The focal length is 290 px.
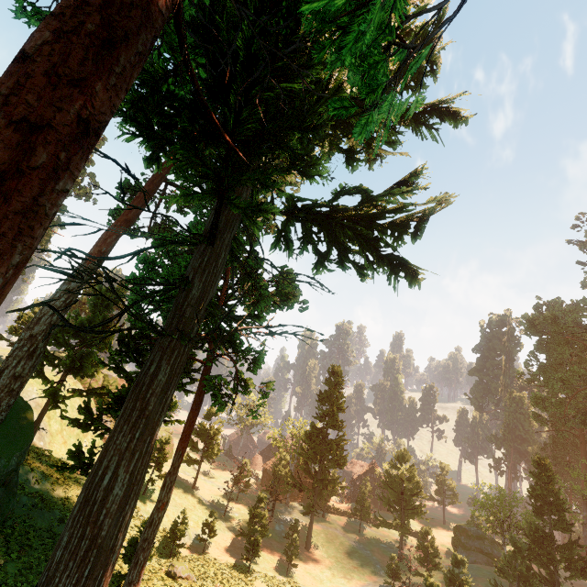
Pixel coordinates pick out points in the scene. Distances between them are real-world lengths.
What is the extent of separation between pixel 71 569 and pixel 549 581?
41.4 m

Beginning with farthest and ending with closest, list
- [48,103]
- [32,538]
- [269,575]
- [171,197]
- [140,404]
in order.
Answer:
[269,575] → [32,538] → [171,197] → [140,404] → [48,103]

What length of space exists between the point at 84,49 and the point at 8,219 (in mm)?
981

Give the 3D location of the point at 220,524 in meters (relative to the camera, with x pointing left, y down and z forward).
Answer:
(9.29, 29.37, 37.38)

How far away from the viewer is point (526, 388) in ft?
259

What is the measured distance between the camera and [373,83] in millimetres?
1815

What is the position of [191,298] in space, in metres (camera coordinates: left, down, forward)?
(4.02, 0.20, 11.52)

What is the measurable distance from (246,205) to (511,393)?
8767 cm

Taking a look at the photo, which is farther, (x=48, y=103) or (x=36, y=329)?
(x=36, y=329)

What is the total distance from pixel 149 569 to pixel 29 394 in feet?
86.7

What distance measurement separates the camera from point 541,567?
2767 cm

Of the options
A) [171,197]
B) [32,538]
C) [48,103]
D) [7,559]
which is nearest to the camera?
[48,103]

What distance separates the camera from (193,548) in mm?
29766

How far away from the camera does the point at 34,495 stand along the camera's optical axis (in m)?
20.7

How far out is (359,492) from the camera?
197 ft

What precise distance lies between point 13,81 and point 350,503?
76.9 meters

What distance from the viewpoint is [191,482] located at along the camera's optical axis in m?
46.8

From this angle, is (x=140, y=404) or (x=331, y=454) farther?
(x=331, y=454)

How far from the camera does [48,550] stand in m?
16.9

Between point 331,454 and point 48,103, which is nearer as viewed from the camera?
point 48,103

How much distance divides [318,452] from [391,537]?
74.2 feet

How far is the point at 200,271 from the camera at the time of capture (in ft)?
39.3

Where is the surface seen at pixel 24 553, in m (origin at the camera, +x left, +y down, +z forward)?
(14.37, 13.88, 15.66)
